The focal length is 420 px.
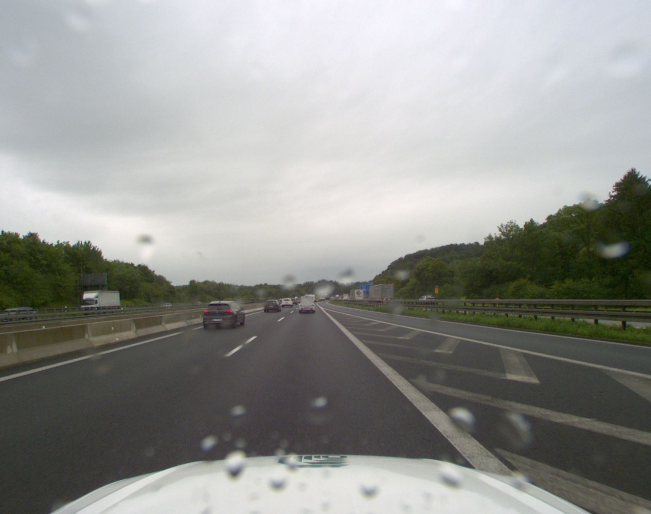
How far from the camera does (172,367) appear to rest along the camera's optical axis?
9.14 m

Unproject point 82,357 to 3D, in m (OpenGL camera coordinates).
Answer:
(-6.64, -2.72, -10.94)

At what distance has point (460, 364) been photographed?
9.45 m

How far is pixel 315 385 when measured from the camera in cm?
717

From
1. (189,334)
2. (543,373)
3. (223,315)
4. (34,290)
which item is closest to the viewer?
(543,373)

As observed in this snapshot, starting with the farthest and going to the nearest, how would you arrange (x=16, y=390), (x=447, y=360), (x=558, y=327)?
(x=558, y=327)
(x=447, y=360)
(x=16, y=390)

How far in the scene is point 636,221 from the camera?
206 feet

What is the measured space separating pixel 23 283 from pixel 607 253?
289 feet

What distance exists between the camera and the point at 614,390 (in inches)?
258

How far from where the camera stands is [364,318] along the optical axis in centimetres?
3053

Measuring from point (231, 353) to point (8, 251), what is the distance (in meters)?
74.4

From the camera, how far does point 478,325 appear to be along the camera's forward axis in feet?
71.9

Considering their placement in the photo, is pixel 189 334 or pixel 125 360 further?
pixel 189 334

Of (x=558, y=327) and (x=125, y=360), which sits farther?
(x=558, y=327)

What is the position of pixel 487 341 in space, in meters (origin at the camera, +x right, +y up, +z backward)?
(5.26, -2.80, -13.92)

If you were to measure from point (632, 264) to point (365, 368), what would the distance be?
66.5 meters

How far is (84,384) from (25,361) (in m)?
4.07

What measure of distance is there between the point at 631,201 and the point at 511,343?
64.2 m

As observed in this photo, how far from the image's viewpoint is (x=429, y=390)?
22.0 feet

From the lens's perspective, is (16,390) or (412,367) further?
(412,367)

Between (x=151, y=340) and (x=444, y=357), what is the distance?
11091 millimetres

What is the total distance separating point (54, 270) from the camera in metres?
76.0

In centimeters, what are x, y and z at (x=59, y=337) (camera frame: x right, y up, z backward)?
(-775, -233, -1169)
